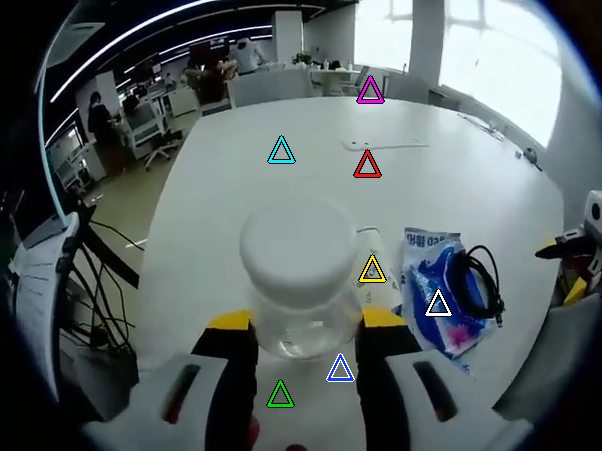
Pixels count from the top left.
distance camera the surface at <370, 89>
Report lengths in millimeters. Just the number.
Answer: 2979
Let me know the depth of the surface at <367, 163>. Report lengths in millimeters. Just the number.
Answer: 400
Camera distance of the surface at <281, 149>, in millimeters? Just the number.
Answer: 445
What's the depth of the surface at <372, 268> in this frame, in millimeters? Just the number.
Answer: 166
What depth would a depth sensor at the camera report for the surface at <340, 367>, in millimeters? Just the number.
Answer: 157
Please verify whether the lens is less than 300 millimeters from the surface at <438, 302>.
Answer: Yes.
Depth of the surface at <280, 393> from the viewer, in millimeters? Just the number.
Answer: 139
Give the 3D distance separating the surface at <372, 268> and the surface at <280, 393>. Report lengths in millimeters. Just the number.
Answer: 152
